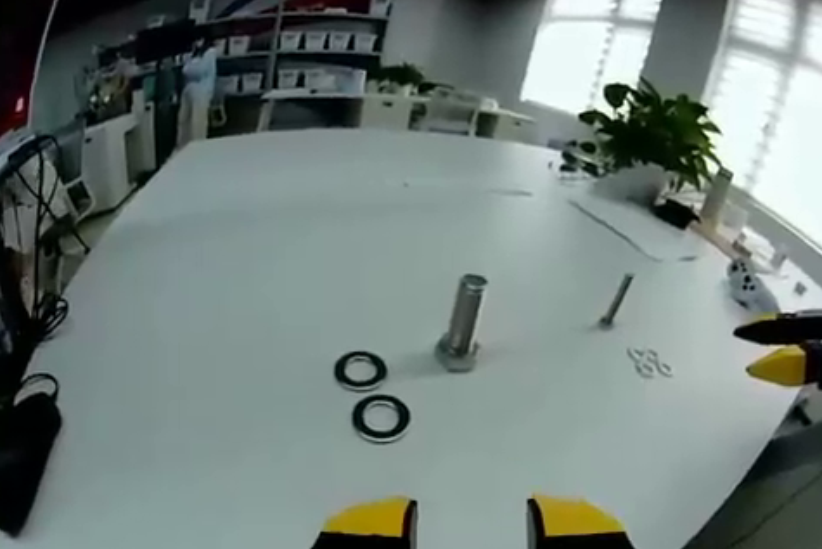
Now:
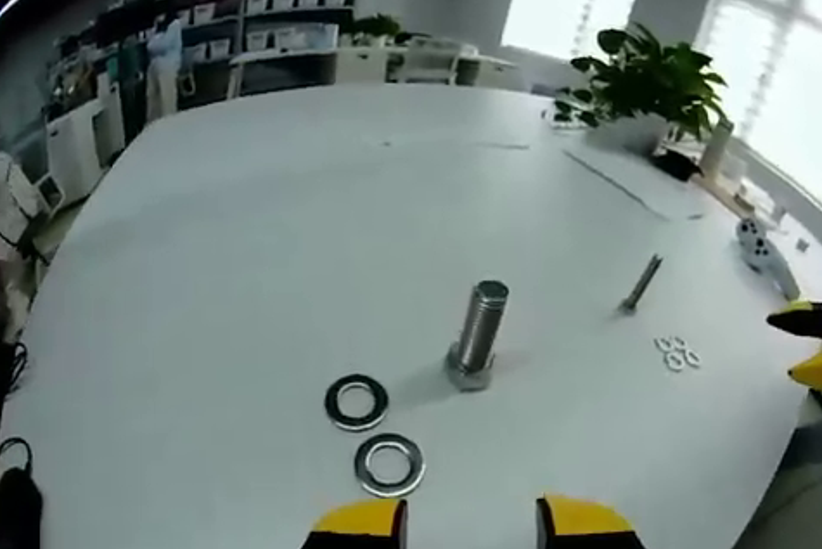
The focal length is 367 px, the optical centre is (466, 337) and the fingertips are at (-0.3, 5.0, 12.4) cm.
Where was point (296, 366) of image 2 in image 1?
[312, 341]
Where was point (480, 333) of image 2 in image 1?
[466, 318]
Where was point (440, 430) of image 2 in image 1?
[429, 399]
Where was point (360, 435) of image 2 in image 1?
[360, 394]
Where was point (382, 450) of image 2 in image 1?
[377, 406]
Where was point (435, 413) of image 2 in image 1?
[425, 385]
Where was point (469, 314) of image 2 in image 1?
[457, 303]
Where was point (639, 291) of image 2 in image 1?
[615, 307]
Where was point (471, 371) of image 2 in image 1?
[459, 354]
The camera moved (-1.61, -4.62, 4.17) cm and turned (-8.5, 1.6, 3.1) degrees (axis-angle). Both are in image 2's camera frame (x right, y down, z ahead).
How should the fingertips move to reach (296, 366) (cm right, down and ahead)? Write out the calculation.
Match in image 1: (312, 341)
Lens distortion: small
Corrected for the turn = (312, 341) rotated by (8.5, -1.6, -3.1) degrees = (297, 295)
Disparity in y = 295 − 366 = -71 px
Pixels from centre = 295 − 337 = -42 px
Depth = (focal length × move down − pixels from centre × move ahead) / disparity = (367 × (-4.62) − (-42) × 4.17) / (-71) = (-1695.54 − (-175.14)) / (-71) = -1520.4 / (-71) = 21.4 cm
Right of the camera ≈ -10.7 cm
Down from the camera ≈ 1.8 cm
Offset = (right, down, depth) − fingertips = (-10.7, 1.8, 21.4) − (-0.3, 5.0, 12.4) = (-10.4, -3.2, 9.0) cm
Is that point where the fingertips would close? no
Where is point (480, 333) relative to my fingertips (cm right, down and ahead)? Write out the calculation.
Match in image 1: (466, 318)
Lens distortion: small
Corrected for the turn = (466, 318) rotated by (8.5, -1.6, -3.1) degrees = (453, 263)
Disparity in y = 263 − 333 = -70 px
Pixels from centre = 263 − 337 = -74 px
Depth = (focal length × move down − pixels from centre × move ahead) / disparity = (367 × (-4.62) − (-74) × 4.17) / (-70) = (-1695.54 − (-308.58)) / (-70) = -1386.96 / (-70) = 19.8 cm
Right of the camera = (x − centre x) × depth / focal length = (480 − 466) × 19.8 / 367 = 0.8 cm
Down from the camera = (y − centre y) × depth / focal length = (333 − 337) × 19.8 / 367 = -0.2 cm
Offset = (right, down, depth) − fingertips = (0.8, -0.2, 19.8) − (-0.3, 5.0, 12.4) = (1.1, -5.2, 7.4) cm
Is that point where the fingertips would close? no
